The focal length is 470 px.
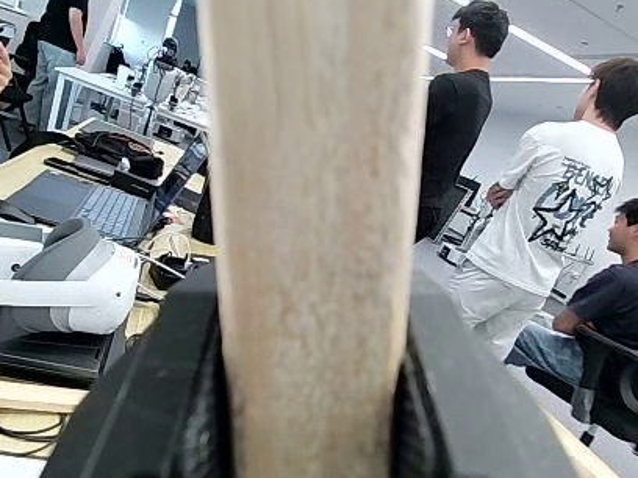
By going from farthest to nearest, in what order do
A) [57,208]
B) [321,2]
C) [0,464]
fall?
[57,208], [0,464], [321,2]

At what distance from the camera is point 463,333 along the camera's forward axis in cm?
6.5

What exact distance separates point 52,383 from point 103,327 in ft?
0.24

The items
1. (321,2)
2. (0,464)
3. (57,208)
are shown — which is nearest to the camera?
(321,2)

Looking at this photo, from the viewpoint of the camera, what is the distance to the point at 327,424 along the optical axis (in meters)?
0.06

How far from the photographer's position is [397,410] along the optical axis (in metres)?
0.06

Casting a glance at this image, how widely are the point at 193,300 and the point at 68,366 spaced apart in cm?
50.8

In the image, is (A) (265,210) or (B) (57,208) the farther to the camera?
(B) (57,208)

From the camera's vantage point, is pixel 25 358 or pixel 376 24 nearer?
pixel 376 24

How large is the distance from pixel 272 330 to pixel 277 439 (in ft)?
0.05

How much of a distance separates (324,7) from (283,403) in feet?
0.16

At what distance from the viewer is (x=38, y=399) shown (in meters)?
0.45

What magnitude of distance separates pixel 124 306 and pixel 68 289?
0.202ft

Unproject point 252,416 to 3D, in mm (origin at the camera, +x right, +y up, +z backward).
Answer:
(-9, -24, -63)

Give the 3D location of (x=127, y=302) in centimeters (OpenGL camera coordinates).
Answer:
(-22.1, -7.3, -53.9)

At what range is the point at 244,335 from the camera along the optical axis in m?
0.06

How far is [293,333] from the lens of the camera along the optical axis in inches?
2.37

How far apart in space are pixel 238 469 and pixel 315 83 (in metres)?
0.05

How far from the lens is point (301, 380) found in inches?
2.42

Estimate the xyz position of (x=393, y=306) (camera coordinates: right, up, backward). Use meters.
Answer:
(0.009, -0.009, -0.060)

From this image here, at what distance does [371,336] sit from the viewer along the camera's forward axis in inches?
2.36

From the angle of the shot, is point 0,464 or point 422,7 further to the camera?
point 0,464

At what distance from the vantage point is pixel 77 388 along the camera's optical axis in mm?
499
